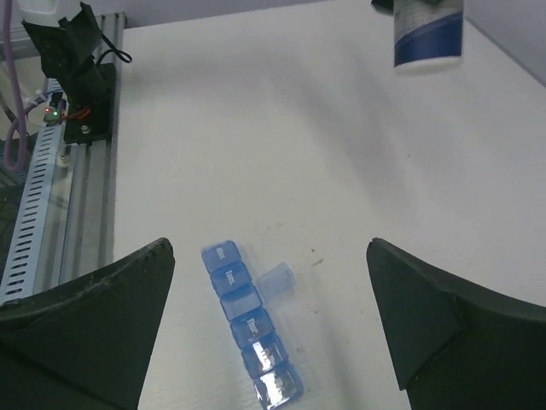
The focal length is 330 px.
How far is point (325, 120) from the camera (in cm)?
52.1
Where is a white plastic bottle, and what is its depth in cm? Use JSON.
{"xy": [427, 30], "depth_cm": 24.1}
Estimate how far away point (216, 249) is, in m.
0.364
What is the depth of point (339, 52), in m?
0.630
